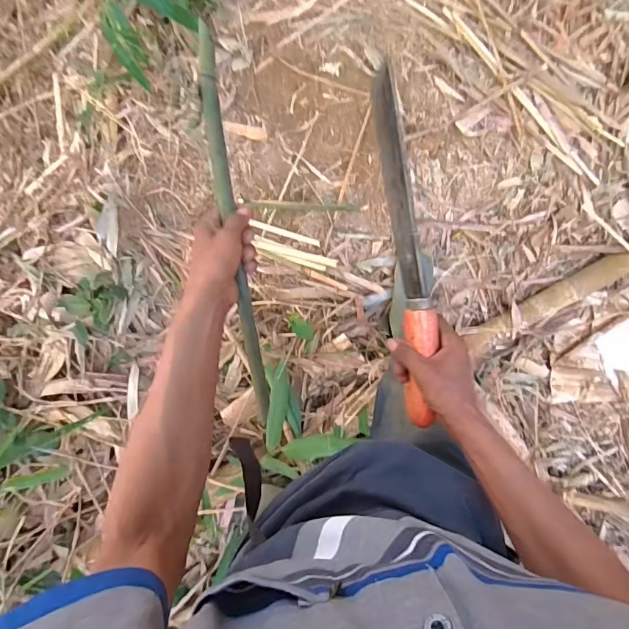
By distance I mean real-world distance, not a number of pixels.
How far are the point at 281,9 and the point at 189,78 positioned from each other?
0.328 metres

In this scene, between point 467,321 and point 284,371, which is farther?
point 467,321

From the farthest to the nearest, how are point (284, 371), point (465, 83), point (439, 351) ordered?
1. point (465, 83)
2. point (284, 371)
3. point (439, 351)

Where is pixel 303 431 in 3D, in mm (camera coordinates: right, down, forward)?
(-26, 299, 1091)

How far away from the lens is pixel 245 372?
114.0 cm

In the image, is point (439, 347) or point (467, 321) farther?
point (467, 321)

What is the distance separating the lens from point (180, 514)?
1.177ft

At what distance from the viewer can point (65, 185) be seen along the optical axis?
1388mm

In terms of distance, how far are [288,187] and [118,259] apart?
49.0cm

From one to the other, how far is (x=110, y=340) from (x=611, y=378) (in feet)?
4.683

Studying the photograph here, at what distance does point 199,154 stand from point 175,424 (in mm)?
1000

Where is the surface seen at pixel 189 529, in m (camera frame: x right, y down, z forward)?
(-0.106, 0.184, 0.369)

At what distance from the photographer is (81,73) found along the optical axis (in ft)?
4.815

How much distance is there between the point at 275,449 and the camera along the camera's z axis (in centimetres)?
102.9

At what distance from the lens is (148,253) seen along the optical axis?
3.989ft

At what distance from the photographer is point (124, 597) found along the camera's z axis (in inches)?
10.01

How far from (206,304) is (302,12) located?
45.82 inches

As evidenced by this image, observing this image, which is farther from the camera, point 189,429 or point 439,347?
point 439,347

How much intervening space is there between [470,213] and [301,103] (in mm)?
550

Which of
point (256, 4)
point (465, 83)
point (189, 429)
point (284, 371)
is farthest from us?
point (256, 4)

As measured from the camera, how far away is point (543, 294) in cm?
116.4

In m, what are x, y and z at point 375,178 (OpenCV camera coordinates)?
(0.167, -0.367, 1.161)

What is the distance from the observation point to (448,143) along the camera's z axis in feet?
3.781
